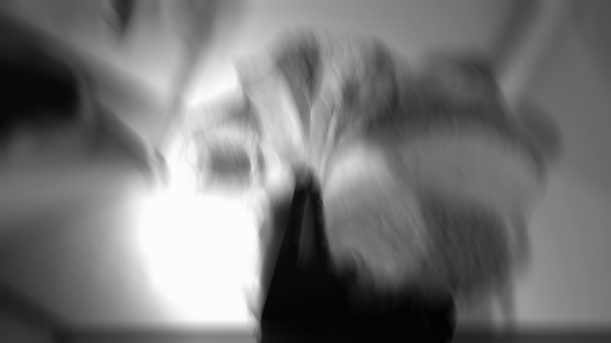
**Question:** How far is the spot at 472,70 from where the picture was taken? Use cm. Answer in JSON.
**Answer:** {"value_cm": 30.4}

